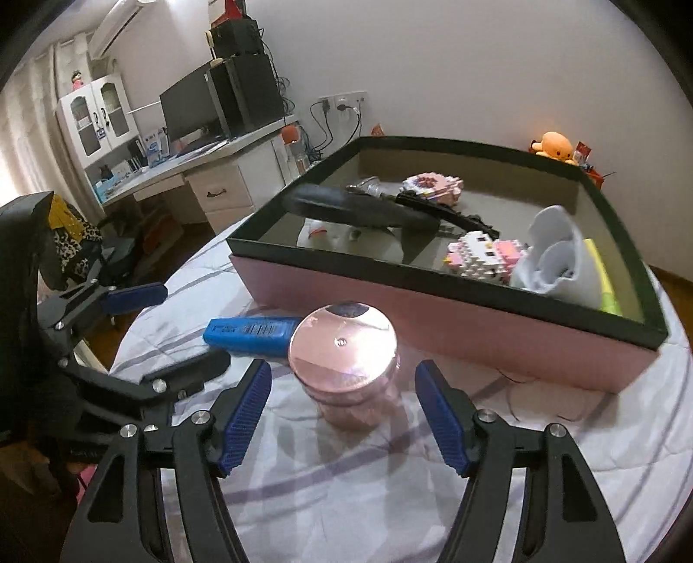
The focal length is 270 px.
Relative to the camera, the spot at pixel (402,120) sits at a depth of 0.966 metres.
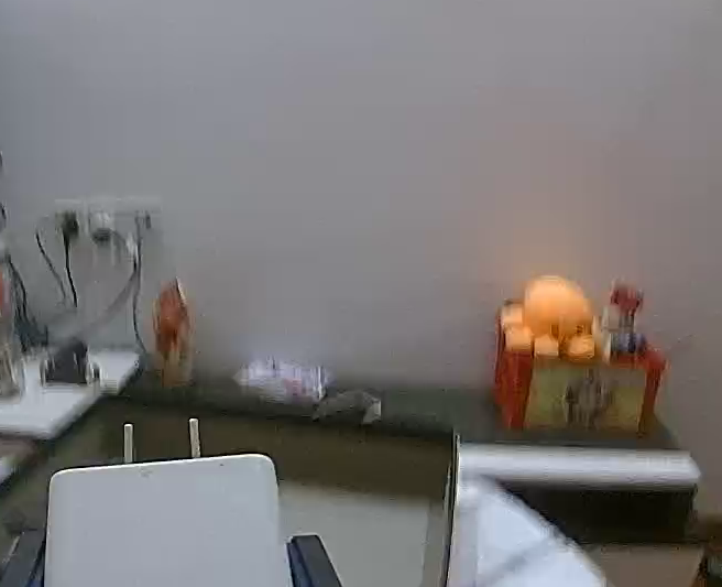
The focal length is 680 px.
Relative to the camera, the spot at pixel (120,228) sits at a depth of 1.375 metres.
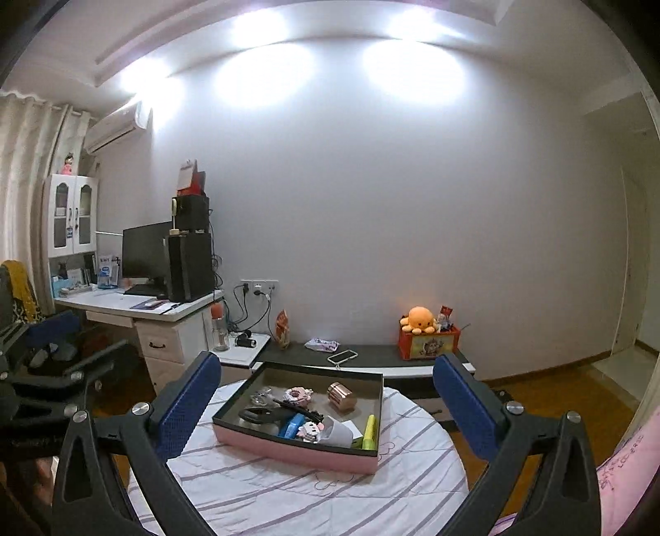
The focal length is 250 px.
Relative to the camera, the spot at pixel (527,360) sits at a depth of 1.420 metres.
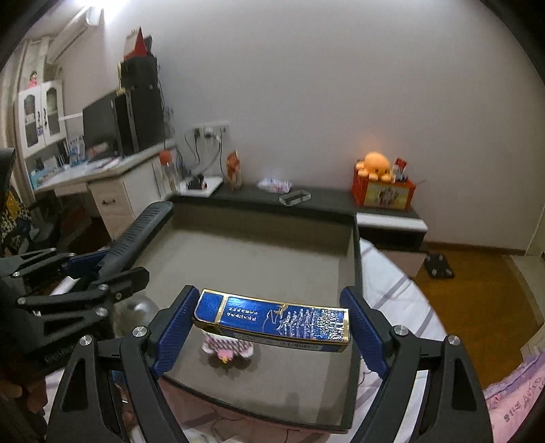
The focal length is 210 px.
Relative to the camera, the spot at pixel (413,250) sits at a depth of 0.887 metres.
